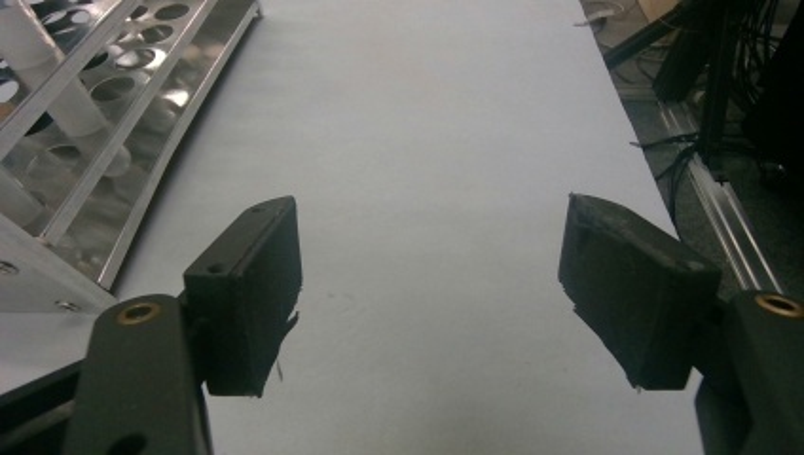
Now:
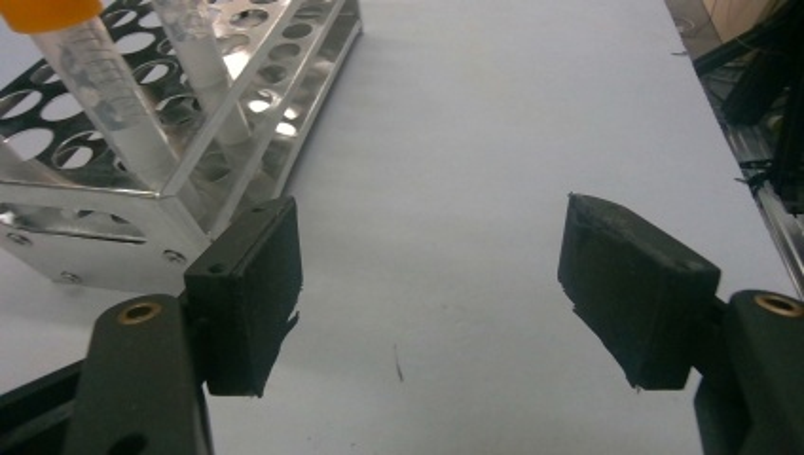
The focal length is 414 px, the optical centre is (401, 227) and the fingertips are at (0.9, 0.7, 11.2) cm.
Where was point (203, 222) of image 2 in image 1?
[34, 225]
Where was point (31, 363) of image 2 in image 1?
out of view
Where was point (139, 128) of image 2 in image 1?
out of view
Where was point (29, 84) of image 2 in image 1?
out of view
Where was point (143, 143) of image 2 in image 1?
out of view
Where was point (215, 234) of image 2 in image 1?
[52, 236]
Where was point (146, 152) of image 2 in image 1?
out of view
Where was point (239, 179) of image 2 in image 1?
[86, 173]
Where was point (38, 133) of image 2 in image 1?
out of view
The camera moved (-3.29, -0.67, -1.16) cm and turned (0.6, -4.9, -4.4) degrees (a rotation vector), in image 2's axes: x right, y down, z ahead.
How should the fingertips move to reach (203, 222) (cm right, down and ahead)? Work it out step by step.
Match in image 1: (34, 225)
Lens distortion: small
Corrected for the turn = (34, 225) rotated by (-0.6, 4.9, 4.4) degrees = (94, 204)
Shift in x = 94 − 203 = -109 px
Pixels from centre = 94 − 401 = -307 px
Depth = (focal length × move right − pixels from centre × move ahead) ÷ shift = (414 × (-3.29) − (-307) × (-1.16)) ÷ (-109) = (-1362.06 − 356.12) ÷ (-109) = -1718.18 ÷ (-109) = 15.8 cm
Right of the camera = (x − centre x) × depth ÷ focal length = (203 − 401) × 15.8 ÷ 414 = -7.6 cm
Down from the camera = (y − centre y) × depth ÷ focal length = (222 − 227) × 15.8 ÷ 414 = -0.2 cm
From the fingertips = (right, down, depth) − fingertips = (-7.6, -0.2, 15.8) − (0.9, 0.7, 11.2) = (-8.5, -0.9, 4.6) cm
Between the fingers? no
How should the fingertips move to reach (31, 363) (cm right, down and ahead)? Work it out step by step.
Match in image 1: out of view, so can't triangulate
Estimated depth ≈ 17.4 cm
Right of the camera ≈ -15.7 cm
Down from the camera ≈ 5.8 cm
From the fingertips = (right, down, depth) − fingertips = (-15.7, 5.8, 17.4) − (0.9, 0.7, 11.2) = (-16.6, 5.1, 6.2) cm
Between the fingers? no
